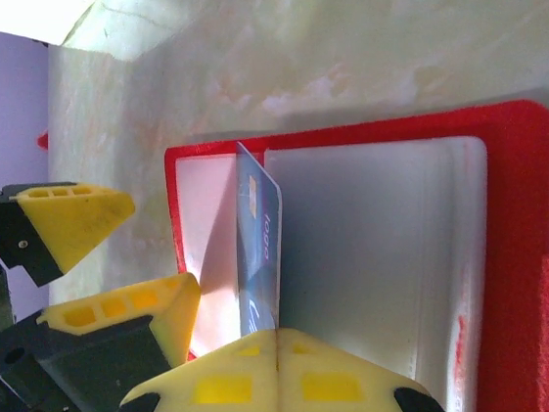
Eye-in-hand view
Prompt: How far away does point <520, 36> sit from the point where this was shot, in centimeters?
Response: Around 7.7 centimeters.

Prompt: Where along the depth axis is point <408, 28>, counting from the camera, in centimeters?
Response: 9.6 centimeters from the camera.

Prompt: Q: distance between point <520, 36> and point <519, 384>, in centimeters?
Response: Roughly 6.9 centimeters.

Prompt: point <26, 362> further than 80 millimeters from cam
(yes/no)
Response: Yes.

